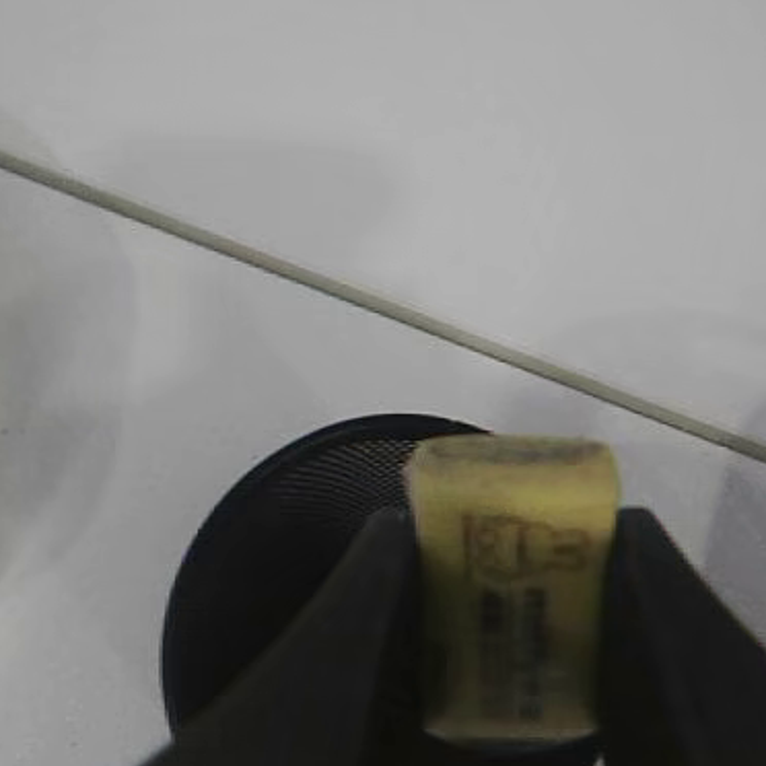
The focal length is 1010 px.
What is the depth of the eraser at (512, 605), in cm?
11.5
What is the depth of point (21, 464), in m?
0.287
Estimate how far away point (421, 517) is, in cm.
10.6
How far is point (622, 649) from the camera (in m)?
0.097
